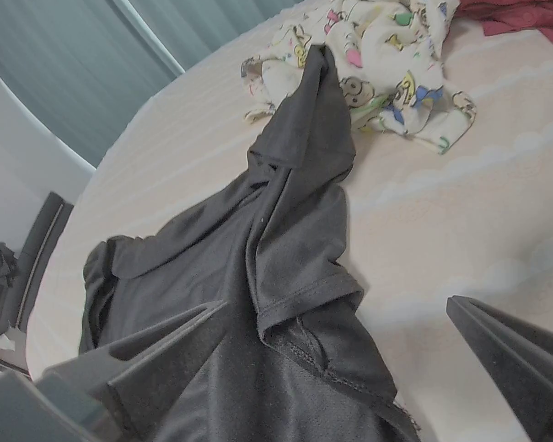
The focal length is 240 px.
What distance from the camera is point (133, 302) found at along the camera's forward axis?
0.270 metres

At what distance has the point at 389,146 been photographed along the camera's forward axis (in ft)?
0.555

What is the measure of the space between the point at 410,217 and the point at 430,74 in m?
0.106

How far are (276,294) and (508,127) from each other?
0.206 meters

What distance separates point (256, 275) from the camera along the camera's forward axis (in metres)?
0.158

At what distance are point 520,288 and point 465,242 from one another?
4.0cm

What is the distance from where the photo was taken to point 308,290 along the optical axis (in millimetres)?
132

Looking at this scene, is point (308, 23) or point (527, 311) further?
point (308, 23)

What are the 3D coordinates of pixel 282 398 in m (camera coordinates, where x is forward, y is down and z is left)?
(0.126, 0.104, 0.001)

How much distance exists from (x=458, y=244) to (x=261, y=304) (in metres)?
0.122

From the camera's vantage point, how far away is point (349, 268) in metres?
0.147

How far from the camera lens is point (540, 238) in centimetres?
8.0

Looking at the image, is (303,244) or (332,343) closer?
(332,343)

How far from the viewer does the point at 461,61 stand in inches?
6.47

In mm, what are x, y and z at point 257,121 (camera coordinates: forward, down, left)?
(313, -136, 30)

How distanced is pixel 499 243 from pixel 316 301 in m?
0.110

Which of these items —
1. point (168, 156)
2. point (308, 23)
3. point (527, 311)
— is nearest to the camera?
point (527, 311)

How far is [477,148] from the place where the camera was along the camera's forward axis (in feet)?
0.404

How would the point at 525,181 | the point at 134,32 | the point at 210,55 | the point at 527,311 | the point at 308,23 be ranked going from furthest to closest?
the point at 134,32 > the point at 210,55 > the point at 308,23 > the point at 525,181 > the point at 527,311

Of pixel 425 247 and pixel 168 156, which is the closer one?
pixel 425 247

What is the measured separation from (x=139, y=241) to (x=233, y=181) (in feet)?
0.565

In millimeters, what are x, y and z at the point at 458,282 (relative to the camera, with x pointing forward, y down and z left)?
(103, 37, -95)

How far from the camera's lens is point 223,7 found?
3.380ft
